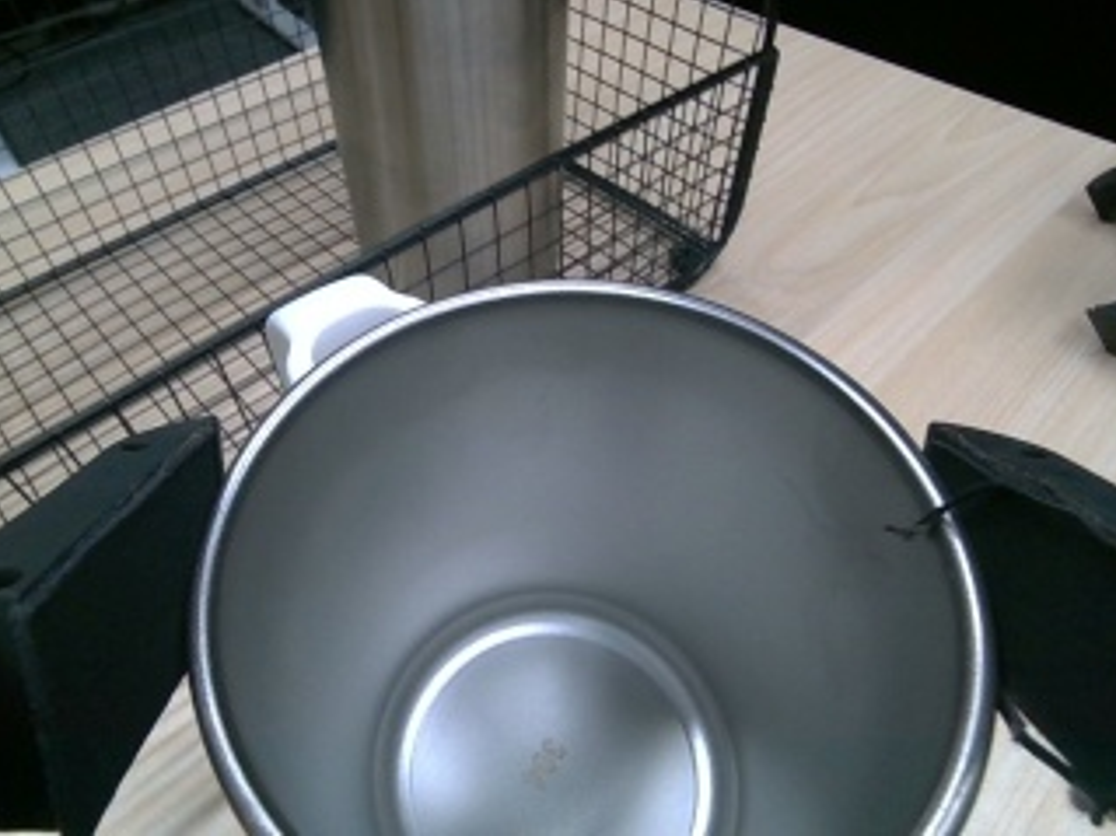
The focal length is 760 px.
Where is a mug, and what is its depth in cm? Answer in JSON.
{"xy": [585, 575], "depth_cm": 12.1}
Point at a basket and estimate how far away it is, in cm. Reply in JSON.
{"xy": [26, 292], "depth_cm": 35.1}
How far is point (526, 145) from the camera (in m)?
0.27
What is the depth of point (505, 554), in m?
0.12
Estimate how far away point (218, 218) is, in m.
0.39
